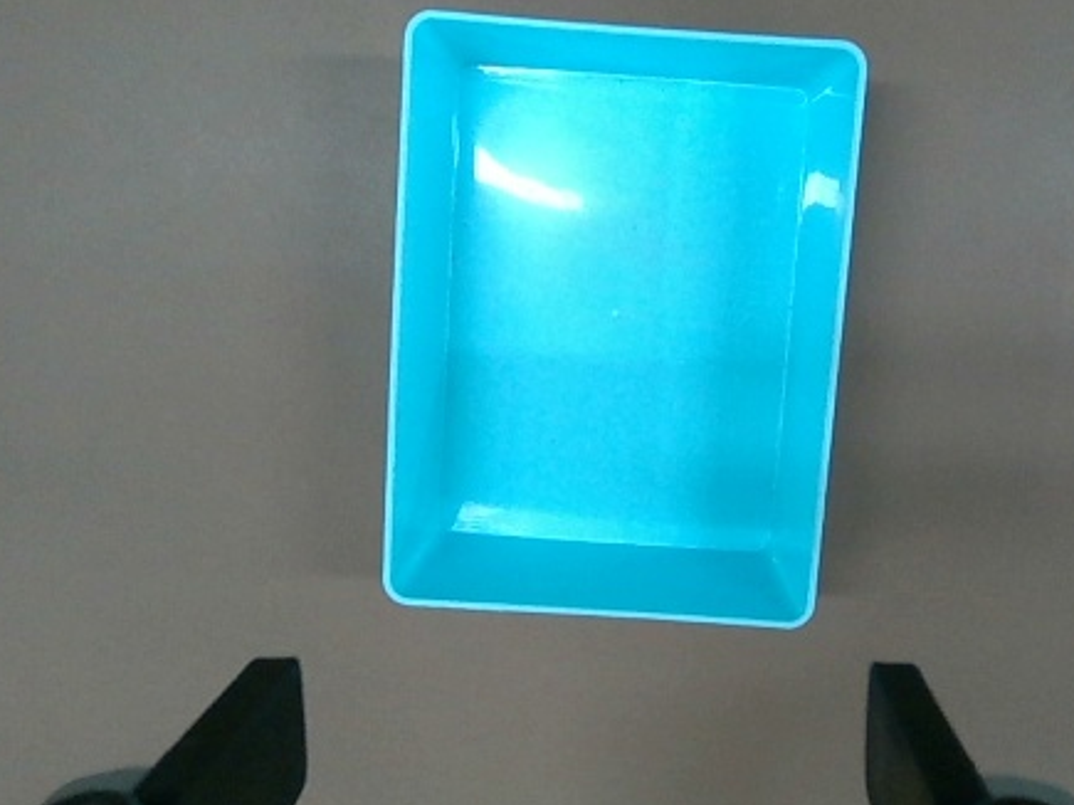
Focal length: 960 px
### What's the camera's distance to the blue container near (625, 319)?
The camera is 61.5 cm from the blue container near (625, 319).

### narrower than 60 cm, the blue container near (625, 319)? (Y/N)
Y

